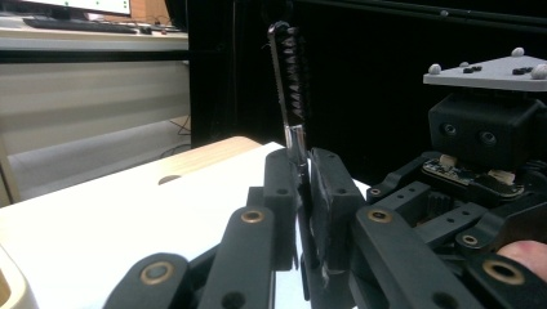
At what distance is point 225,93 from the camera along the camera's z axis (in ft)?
4.81

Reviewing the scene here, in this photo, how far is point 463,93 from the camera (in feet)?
0.49

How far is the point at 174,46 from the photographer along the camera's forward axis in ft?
5.17

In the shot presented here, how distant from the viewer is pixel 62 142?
1305 millimetres

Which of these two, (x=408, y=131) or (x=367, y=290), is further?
(x=408, y=131)

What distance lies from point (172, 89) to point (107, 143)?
0.54 meters

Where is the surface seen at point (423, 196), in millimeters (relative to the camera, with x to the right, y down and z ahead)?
(82, 23, 153)

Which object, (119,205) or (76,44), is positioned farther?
(76,44)

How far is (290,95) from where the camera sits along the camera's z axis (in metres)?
0.09

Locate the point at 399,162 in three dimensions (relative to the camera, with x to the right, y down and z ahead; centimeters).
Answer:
(50.7, 3.4, 113.2)

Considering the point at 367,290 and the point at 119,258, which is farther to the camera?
the point at 119,258

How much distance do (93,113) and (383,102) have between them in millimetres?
1351

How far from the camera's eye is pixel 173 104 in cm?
174.2

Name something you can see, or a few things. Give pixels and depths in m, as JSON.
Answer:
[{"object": "thin brush", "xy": [288, 83], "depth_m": 0.085}]

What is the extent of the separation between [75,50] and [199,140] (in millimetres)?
715

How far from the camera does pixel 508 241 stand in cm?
12.0

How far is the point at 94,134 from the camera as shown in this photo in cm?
141.1

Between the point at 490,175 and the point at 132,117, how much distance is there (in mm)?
1680
